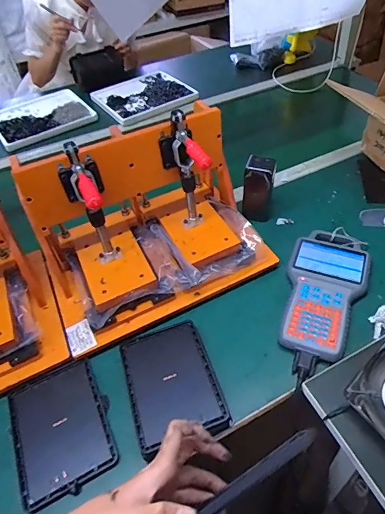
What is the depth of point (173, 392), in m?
0.527
